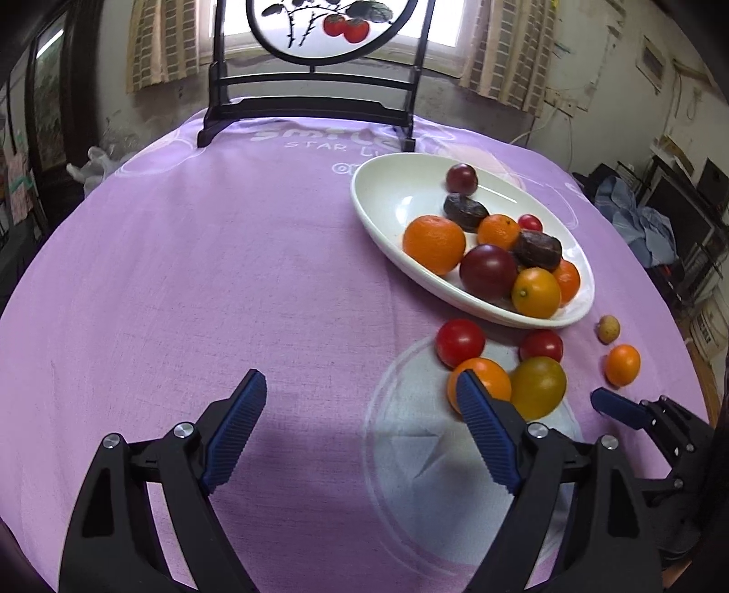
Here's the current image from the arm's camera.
Kindly provide the distance between the round painted screen located at column 315, row 105 and point column 243, row 196.
270 mm

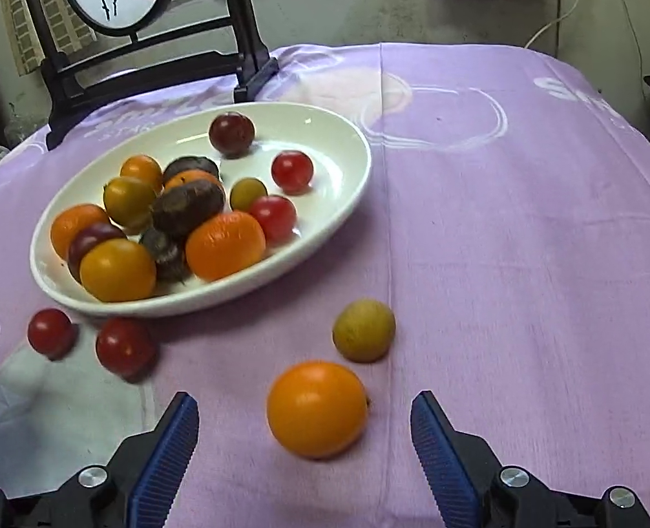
Kindly provide the distance between the small yellow-brown fruit located at column 364, row 329 and point column 363, row 123.
239 mm

